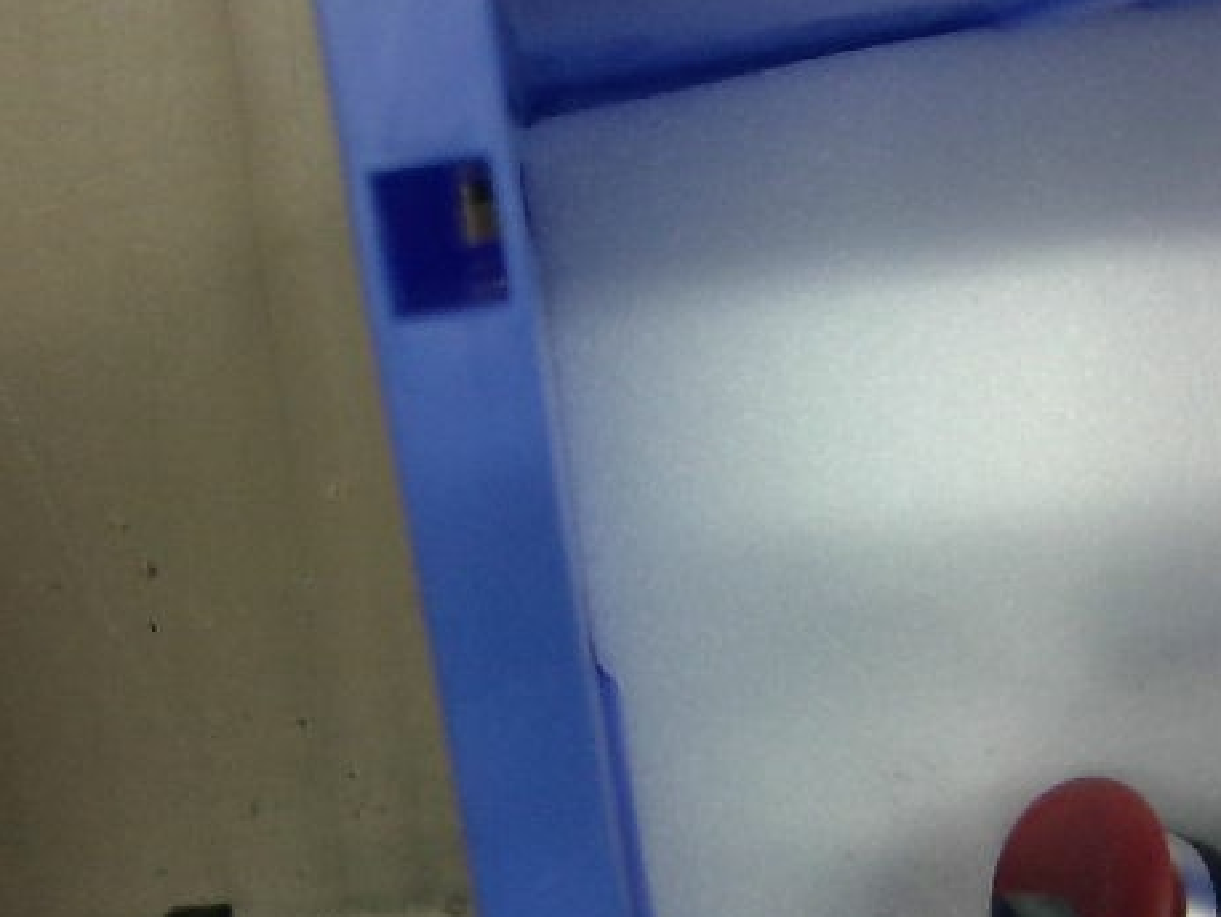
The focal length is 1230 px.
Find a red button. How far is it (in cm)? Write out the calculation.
Position in the image: (1089, 865)
Edge pixels: (1023, 816), (1183, 916)
Apparent span = sqrt((1183 - 1023)^2 + (916 - 816)^2) = 189 px
True span: about 3.2 cm
Depth = focal length * true span / apparent span = 1230 * 3.2 / 189 = 20.8 cm
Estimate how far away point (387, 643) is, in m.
0.23
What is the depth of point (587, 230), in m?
0.20
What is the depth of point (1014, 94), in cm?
19.5
